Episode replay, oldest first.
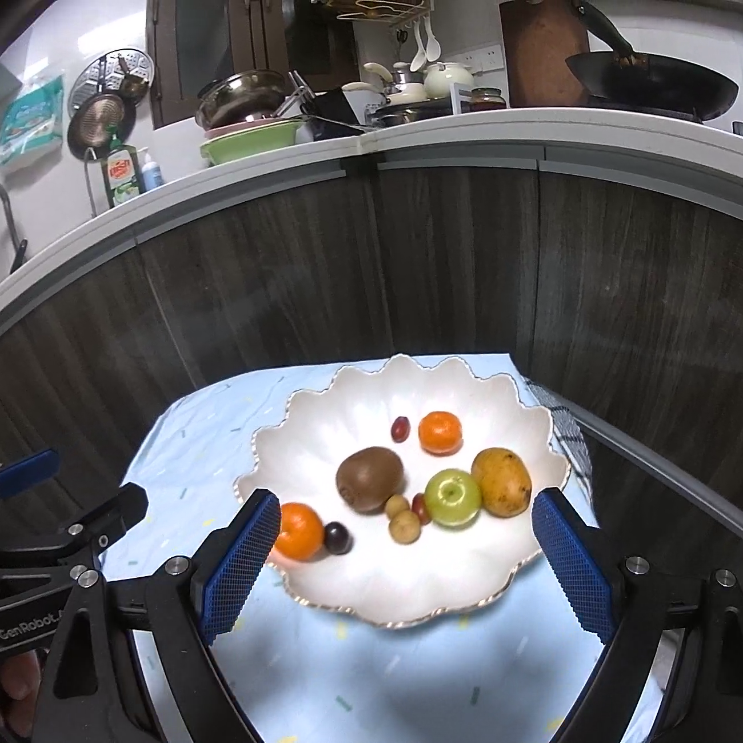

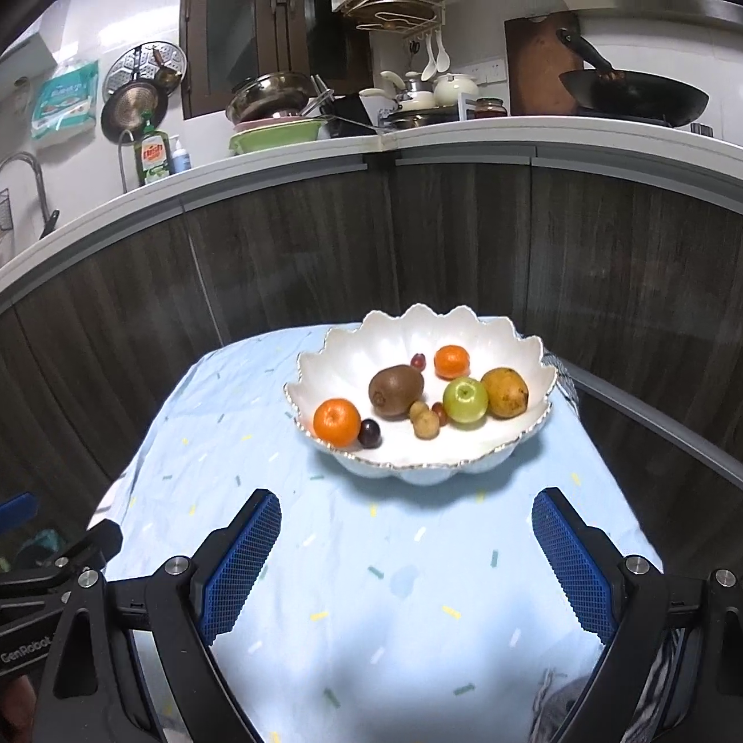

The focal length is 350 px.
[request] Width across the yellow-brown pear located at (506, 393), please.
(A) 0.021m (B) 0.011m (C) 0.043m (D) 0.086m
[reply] (C) 0.043m
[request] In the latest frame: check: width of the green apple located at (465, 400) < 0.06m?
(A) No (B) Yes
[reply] (B) Yes
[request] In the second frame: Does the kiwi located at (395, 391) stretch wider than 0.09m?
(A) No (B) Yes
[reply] (A) No
